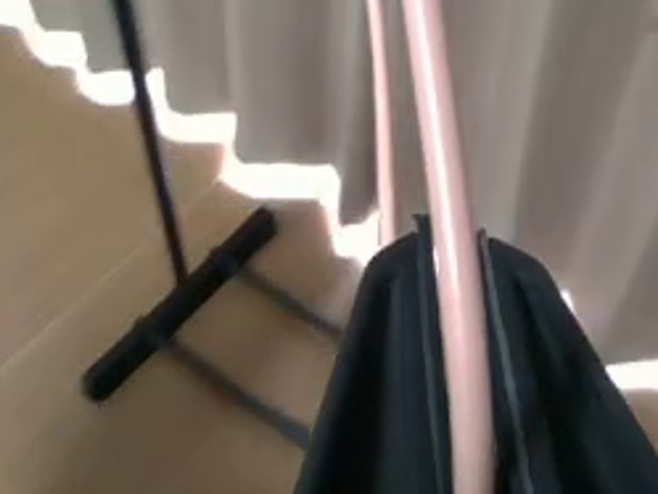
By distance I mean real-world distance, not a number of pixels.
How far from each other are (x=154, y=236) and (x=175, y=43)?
0.948 ft

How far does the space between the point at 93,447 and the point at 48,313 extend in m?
0.230

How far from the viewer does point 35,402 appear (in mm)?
1209

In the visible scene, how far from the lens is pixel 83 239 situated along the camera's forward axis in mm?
1355

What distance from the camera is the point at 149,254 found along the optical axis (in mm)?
1331

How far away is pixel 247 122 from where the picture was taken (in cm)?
137.5

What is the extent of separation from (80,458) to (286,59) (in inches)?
23.88

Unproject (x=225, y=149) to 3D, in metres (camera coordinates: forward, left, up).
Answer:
(1.413, 0.163, 0.155)

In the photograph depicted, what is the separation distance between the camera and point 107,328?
4.150ft

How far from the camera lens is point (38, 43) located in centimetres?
157.0

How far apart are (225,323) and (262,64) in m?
0.372

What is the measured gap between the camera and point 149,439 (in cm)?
116.2

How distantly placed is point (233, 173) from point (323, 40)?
0.324 metres

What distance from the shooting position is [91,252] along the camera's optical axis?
4.404ft

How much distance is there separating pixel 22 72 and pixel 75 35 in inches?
5.07

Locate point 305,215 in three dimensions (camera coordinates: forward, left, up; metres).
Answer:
(1.349, 0.035, 0.048)

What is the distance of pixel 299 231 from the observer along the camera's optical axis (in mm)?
1334

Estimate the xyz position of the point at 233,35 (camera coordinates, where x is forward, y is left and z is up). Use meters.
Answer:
(1.233, 0.130, 0.293)
